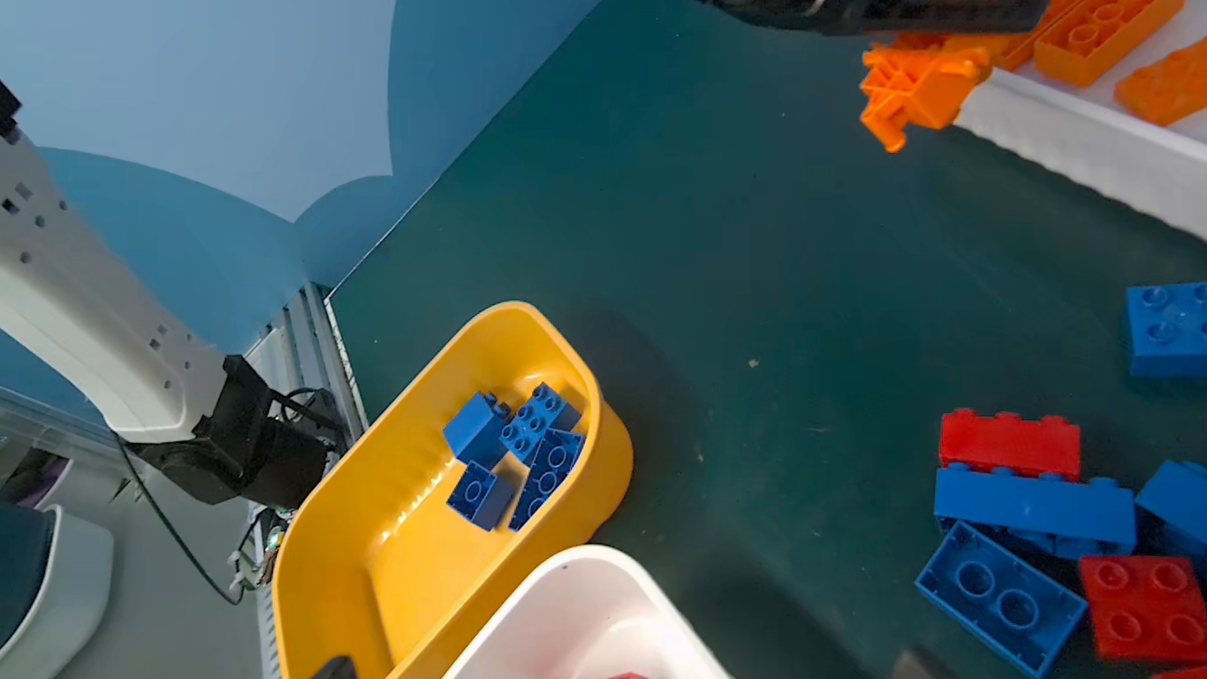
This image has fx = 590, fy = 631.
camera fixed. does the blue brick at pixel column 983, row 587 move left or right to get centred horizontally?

Left.

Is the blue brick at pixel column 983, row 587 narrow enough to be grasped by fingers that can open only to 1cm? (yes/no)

No.

